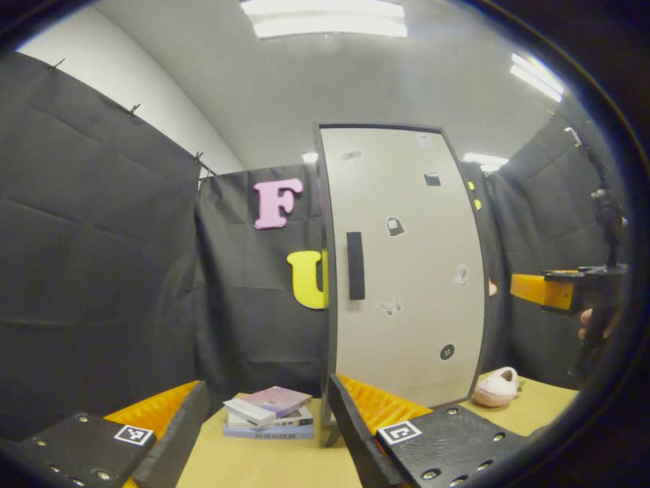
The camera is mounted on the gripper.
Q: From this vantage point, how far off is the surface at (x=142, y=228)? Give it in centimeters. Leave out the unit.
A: 82.4
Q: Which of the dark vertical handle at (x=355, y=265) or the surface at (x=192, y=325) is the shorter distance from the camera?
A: dark vertical handle at (x=355, y=265)
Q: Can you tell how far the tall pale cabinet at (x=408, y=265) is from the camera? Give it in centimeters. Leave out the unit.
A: 53.4
